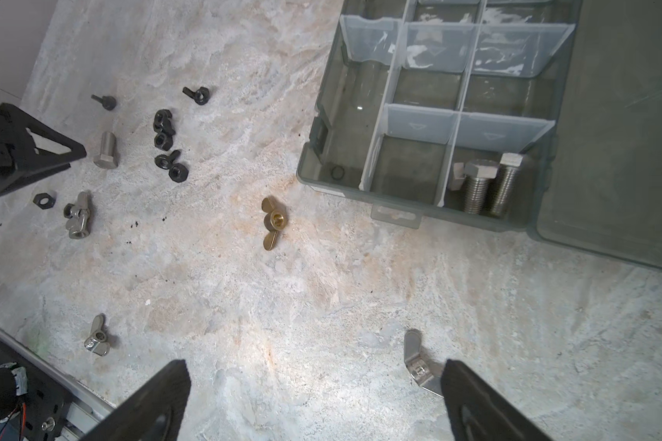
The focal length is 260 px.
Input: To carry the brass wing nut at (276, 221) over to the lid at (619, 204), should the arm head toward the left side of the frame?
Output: no
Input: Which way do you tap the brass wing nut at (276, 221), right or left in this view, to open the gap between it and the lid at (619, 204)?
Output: left
